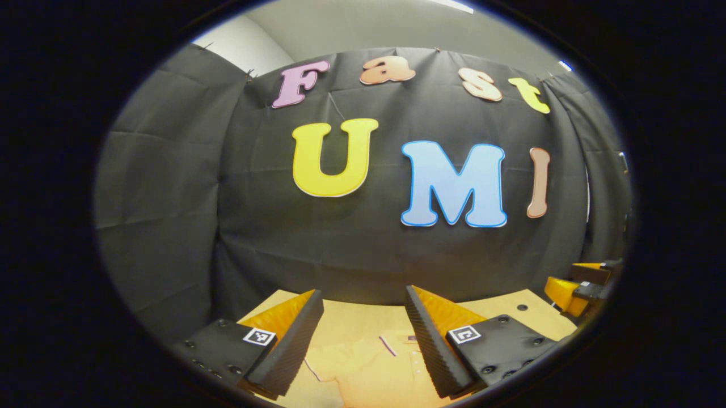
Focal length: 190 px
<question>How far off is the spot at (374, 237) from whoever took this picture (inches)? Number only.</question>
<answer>24.9</answer>
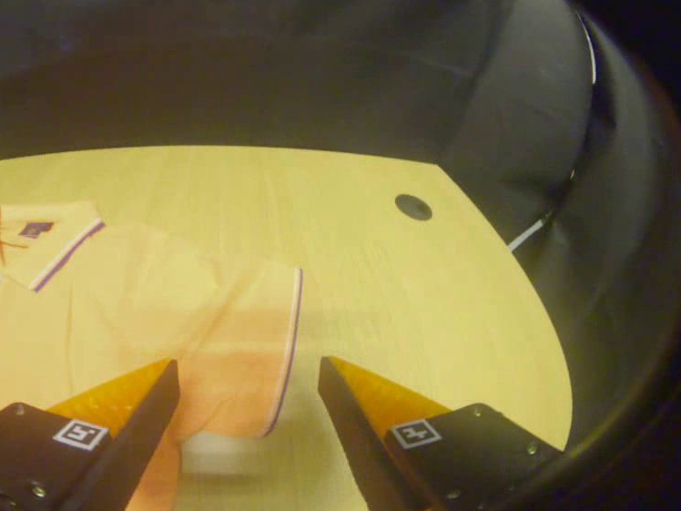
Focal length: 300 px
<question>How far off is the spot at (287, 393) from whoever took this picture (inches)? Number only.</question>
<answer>6.8</answer>
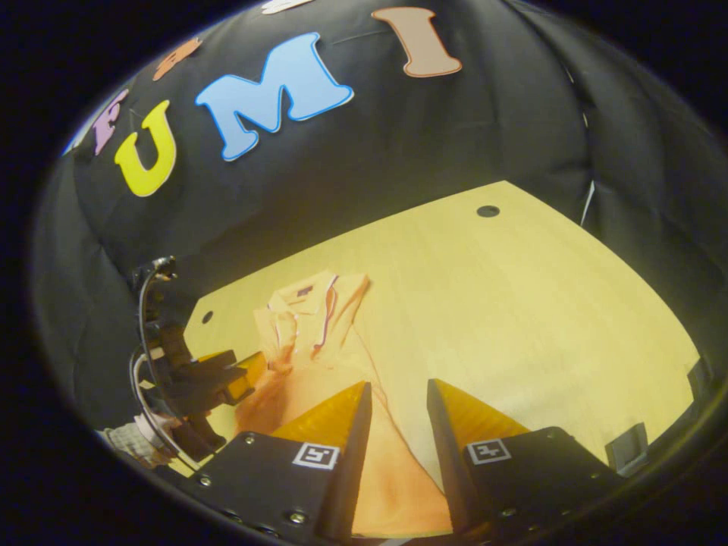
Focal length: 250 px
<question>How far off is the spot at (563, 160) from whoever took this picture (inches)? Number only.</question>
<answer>16.9</answer>
